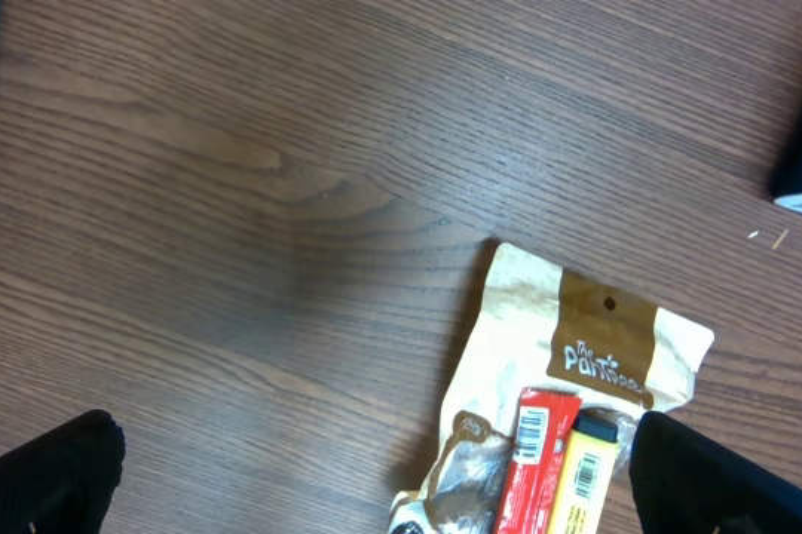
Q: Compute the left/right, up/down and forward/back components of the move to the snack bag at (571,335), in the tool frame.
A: 11.1 cm to the right; 7.6 cm down; 14.8 cm forward
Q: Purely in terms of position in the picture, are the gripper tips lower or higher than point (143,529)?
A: higher
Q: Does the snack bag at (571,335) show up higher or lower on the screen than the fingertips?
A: higher
